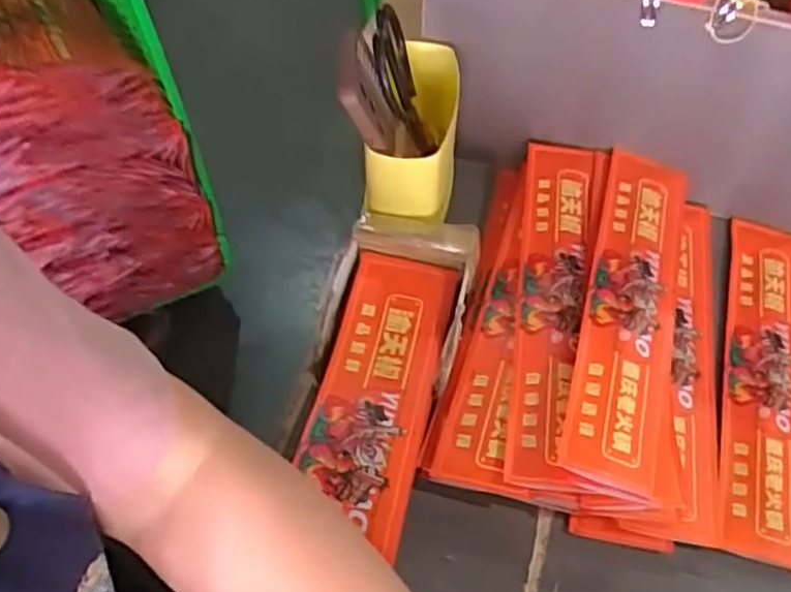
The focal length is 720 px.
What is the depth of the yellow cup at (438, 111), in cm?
61.5
